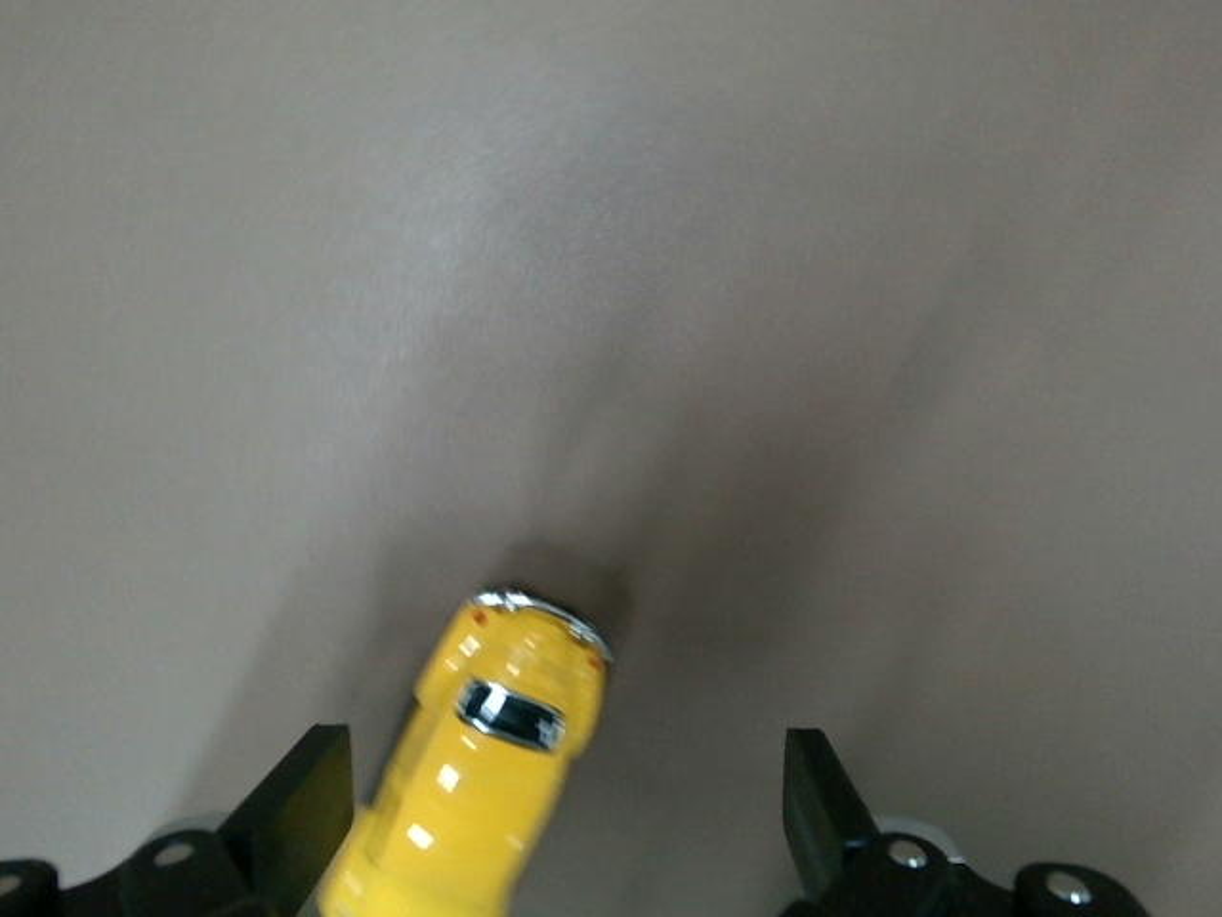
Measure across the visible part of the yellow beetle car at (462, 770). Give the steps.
Actual size ≈ 4.1 cm
Edge pixels: (400, 741), (551, 813)
Size in pixels = √((551 - 400)² + (813 - 741)²) = 167 px
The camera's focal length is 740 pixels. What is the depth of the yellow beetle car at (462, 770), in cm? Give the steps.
Distance = focal length × actual size / size in pixels = 740 × 4.1 / 167 = 18.2 cm
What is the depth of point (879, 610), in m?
0.209
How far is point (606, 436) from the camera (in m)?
0.195
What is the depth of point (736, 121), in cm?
18.5
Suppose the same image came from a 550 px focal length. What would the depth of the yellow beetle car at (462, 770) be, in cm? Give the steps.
Distance = focal length × actual size / size in pixels = 550 × 4.1 / 167 = 13.5 cm
